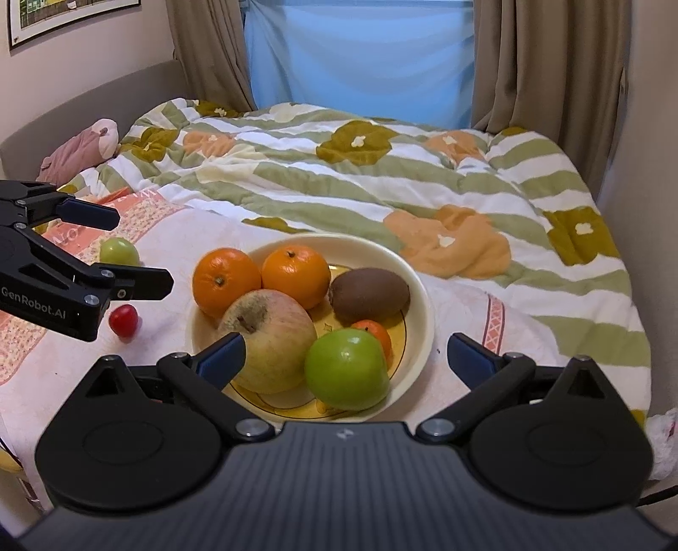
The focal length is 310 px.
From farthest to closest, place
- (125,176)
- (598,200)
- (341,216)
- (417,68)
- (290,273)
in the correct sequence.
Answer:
(417,68), (598,200), (125,176), (341,216), (290,273)

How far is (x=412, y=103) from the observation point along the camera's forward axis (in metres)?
1.293

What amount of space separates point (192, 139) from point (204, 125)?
168 millimetres

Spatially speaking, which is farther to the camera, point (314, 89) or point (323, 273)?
point (314, 89)

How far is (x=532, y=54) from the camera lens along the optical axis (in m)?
0.747

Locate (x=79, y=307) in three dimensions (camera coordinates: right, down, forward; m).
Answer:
(-0.102, 0.018, 0.089)

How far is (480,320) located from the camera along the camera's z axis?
0.868 feet

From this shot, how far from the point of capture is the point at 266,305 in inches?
7.94

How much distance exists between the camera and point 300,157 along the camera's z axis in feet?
3.067

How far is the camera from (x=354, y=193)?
771 millimetres

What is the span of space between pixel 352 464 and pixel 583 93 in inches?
52.95

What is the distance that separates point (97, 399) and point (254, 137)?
3.710 feet

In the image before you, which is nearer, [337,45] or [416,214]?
[416,214]

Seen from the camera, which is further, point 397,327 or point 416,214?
point 416,214

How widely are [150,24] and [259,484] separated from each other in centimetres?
196.3

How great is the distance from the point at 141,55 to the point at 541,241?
1888 millimetres

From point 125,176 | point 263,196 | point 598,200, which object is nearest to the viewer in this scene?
point 263,196

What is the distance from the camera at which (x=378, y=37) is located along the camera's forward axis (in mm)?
1150

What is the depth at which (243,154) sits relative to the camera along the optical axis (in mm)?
972

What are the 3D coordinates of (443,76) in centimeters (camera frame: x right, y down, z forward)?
(43.7, -80.8, 117.3)

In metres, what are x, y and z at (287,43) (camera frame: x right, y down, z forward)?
(-0.280, -1.084, 1.299)

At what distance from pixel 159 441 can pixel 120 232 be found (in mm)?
488

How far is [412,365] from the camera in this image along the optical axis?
20.7 cm
